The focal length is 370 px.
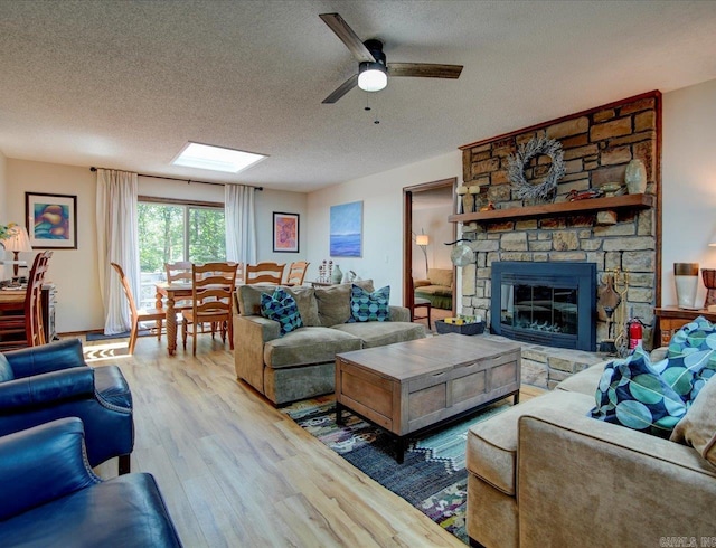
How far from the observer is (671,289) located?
10.0 feet

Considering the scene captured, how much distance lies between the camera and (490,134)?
4.05m

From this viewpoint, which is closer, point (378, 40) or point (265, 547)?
point (265, 547)

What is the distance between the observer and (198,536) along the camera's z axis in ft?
5.07

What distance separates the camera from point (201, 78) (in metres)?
2.77

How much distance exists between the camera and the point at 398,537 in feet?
5.04

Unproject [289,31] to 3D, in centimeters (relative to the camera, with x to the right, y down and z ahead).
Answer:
(-41, -143, 220)

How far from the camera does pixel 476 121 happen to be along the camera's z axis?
3.64 metres

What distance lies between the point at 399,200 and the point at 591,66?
3.11 metres

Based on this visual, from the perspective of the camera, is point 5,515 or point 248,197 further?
point 248,197

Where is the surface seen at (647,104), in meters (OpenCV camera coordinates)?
(2.38, -1.40, 3.06)

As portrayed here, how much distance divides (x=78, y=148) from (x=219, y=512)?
471 centimetres

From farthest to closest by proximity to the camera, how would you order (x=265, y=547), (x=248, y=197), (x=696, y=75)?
1. (x=248, y=197)
2. (x=696, y=75)
3. (x=265, y=547)

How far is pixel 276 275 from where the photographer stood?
7.27 meters

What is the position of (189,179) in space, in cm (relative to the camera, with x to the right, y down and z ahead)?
(-284, -160, 628)

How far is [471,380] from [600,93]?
258cm

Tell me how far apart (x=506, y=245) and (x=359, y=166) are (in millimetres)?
2461

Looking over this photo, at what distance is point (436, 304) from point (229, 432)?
534cm

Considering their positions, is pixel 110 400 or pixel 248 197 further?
pixel 248 197

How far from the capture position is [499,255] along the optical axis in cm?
415

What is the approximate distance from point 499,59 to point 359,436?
2.67m

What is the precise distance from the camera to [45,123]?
3.63m

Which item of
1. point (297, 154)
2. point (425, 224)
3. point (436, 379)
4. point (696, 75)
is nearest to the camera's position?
point (436, 379)
